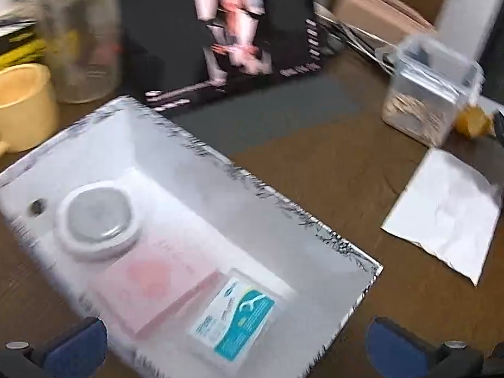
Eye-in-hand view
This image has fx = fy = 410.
After a horizontal flip (left swapped with right), which half of the image would the pink booklet be in, left or right?
right
Sweeping sideways from the photo's centre, which direction gets you to the edge without ever passing the pink booklet, right or left?
right
